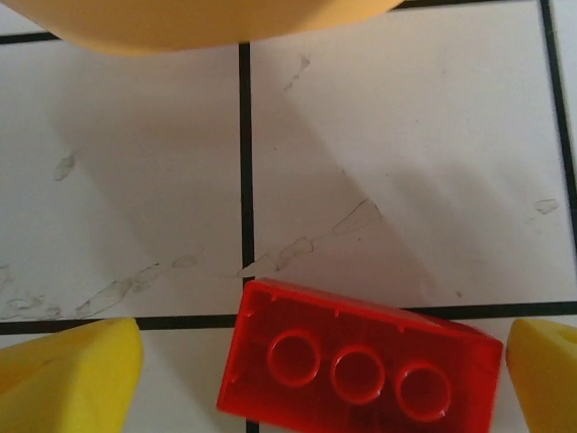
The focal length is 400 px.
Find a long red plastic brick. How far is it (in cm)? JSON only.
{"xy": [322, 362], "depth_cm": 9.9}
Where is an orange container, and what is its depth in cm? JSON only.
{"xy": [117, 0], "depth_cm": 9.2}
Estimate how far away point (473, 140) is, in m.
0.125
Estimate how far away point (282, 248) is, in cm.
12.4
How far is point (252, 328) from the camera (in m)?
0.100
